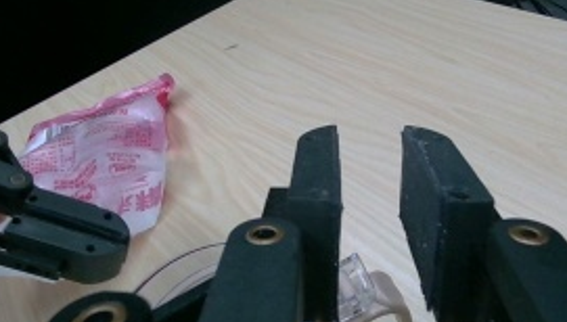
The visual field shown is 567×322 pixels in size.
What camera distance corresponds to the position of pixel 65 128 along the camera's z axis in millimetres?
422

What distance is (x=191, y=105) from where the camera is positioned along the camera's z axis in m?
0.459

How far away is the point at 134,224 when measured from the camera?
0.356 meters

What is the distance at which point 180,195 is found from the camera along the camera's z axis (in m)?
0.371

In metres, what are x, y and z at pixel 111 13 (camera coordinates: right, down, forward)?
(-0.412, -0.358, 1.127)

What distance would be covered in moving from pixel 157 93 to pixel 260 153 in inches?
5.41

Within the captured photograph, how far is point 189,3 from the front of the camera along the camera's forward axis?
126.4 centimetres

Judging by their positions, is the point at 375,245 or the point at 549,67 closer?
the point at 375,245

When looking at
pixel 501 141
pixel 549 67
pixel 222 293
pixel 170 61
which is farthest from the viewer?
pixel 170 61

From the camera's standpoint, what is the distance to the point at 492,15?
44.5cm

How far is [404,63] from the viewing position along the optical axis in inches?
16.57

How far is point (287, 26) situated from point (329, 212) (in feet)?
1.596

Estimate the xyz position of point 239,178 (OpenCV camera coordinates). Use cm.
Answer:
(-3.4, 1.4, 36.7)

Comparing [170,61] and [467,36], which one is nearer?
[467,36]

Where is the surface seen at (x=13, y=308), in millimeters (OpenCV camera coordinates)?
(-182, 100, 335)

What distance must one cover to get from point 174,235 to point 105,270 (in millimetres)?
162

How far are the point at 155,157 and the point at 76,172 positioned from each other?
5.8 centimetres

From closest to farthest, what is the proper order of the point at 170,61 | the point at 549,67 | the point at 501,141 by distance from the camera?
the point at 501,141, the point at 549,67, the point at 170,61

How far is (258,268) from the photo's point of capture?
6.3cm

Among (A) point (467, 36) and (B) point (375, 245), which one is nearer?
(B) point (375, 245)

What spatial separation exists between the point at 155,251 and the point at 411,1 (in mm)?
385

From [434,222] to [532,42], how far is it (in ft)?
1.311

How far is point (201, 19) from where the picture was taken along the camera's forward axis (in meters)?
0.598
